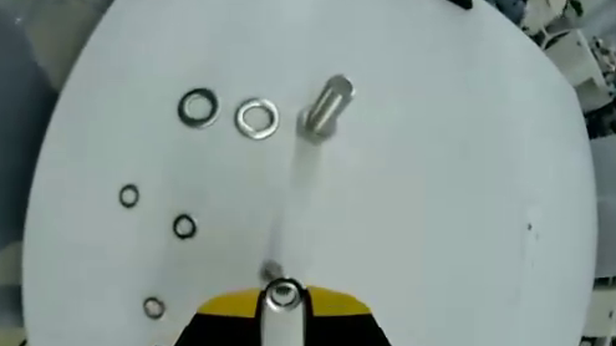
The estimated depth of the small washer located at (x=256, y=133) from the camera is 8.2 inches.
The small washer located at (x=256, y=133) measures 1.4 inches across.
